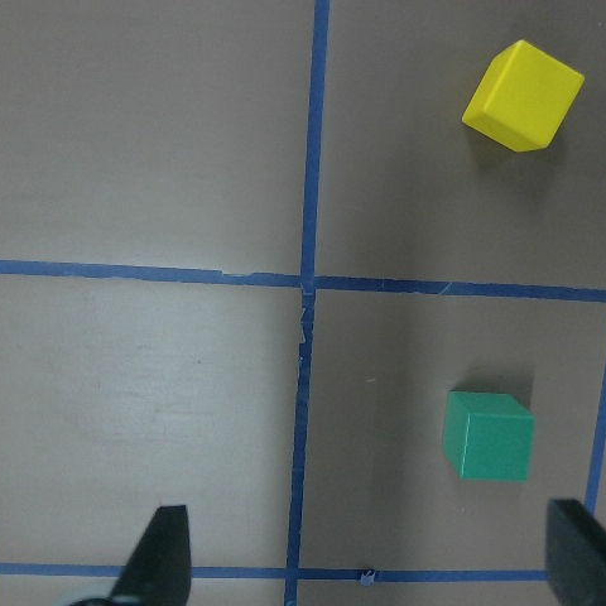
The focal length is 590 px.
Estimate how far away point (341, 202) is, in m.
0.422
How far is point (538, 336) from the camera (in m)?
0.448
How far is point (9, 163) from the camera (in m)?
0.404
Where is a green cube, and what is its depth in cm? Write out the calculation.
Location: (489, 428)
Endpoints: (445, 434), (532, 439)
Span in the image = √((532 − 445)² + (439 − 434)²) = 87 px
Physical span ≈ 6.4 cm
Depth = focal length × physical span ÷ span in the image = 590 × 6.4 ÷ 87 = 43.4 cm
